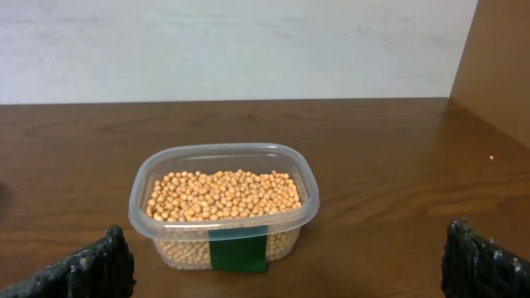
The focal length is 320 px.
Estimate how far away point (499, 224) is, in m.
0.351
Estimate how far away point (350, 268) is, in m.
0.290
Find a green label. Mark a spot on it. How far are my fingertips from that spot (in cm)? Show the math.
Where the fingertips would meet: at (280, 263), depth: about 9.5 cm
Green label: at (238, 254), depth: about 26.2 cm
Ahead = object depth - fingertip depth = 26.2 - 9.5 = 16.7 cm
Right of the fingertips: about -3.6 cm
Down from the fingertips: about 5.4 cm
Straight-line distance = sqrt(ahead^2 + right^2 + down^2) = sqrt(16.7^2 + (-3.6)^2 + 5.4^2) = 17.9 cm
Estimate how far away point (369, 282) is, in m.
0.278
